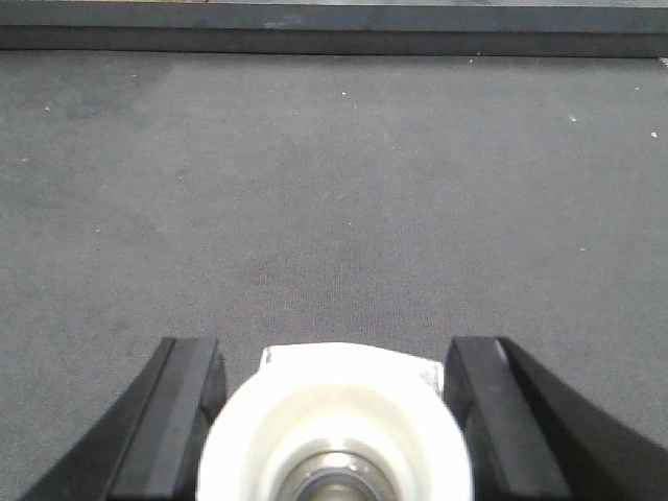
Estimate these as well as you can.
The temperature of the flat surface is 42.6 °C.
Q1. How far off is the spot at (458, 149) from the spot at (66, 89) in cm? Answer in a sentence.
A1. The segment joining the spot at (66, 89) and the spot at (458, 149) has a length of 54.4 cm.

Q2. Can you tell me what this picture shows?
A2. A rounded white object with a metallic ring sits between two dark gripper fingers, in front of a plain dark grey surface with a few pale specks.

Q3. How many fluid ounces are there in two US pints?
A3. There are 32 US fluid ounces in two US pints.

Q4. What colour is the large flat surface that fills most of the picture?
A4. The surface is dark grey.

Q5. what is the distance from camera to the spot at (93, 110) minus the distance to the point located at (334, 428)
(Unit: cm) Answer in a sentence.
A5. The spot at (93, 110) sits deeper in the scene than the point located at (334, 428), by 59.0 cm.

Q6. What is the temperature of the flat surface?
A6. The flat surface is at 42.6 °C.

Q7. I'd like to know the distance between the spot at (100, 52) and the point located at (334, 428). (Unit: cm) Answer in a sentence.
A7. Measured in 3D, the distance from the spot at (100, 52) to the point located at (334, 428) is 88.2 cm.

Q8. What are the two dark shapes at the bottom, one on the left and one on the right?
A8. The gripper's fingers

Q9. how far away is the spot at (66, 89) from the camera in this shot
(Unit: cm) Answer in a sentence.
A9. Judging by eye, the spot at (66, 89) is 72.8 cm from the camera.

